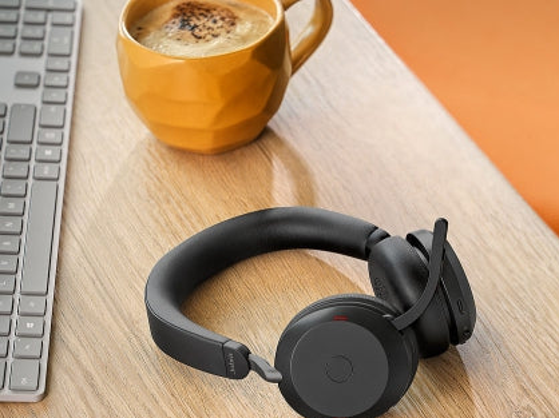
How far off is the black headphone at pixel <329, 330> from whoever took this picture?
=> approximately 945 millimetres
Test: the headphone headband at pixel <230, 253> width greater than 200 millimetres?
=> no
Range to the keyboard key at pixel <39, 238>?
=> approximately 1078 millimetres
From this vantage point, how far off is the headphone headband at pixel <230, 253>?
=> approximately 1062 millimetres
